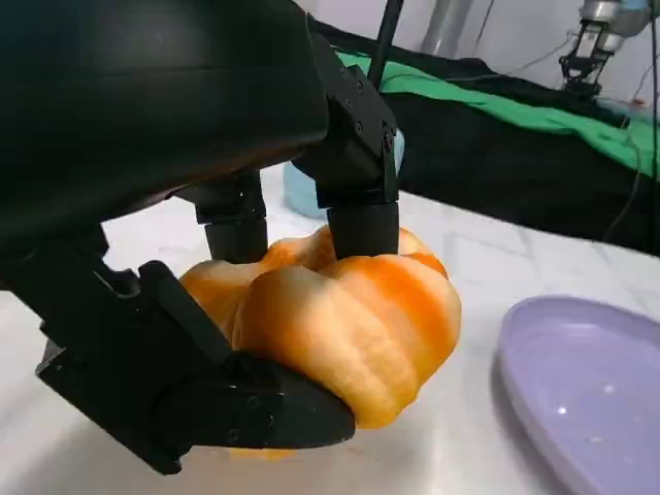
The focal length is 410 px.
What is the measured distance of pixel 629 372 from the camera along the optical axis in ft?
0.84

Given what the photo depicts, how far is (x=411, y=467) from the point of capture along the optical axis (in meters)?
0.17

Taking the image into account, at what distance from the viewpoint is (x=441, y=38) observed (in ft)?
4.82

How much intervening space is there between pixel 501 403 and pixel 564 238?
335 mm

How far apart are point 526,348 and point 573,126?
52.6cm

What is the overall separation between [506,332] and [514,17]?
181.6 cm

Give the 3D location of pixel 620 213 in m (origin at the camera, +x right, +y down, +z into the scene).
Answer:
(0.452, -0.056, 0.638)

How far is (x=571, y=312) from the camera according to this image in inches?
10.99

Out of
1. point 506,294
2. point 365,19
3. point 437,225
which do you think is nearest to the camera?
point 506,294

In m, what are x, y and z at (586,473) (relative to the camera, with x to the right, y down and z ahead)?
(0.103, 0.092, 0.164)

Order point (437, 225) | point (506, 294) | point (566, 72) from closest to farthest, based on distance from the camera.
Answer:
point (506, 294) < point (437, 225) < point (566, 72)

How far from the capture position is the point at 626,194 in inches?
24.61

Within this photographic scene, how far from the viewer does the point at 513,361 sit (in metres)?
0.22

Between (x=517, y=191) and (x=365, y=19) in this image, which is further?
(x=365, y=19)

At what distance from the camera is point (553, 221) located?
0.67 m

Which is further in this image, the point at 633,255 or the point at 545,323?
the point at 633,255

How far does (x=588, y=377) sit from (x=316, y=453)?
0.18 metres

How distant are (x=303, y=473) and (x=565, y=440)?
136 millimetres

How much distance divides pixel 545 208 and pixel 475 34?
4.413 feet

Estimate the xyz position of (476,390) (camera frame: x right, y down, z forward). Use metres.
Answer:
(0.079, 0.079, 0.227)

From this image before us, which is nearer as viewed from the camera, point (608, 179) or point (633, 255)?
point (633, 255)

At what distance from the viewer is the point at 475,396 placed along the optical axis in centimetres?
22.2

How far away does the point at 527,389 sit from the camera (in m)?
0.22
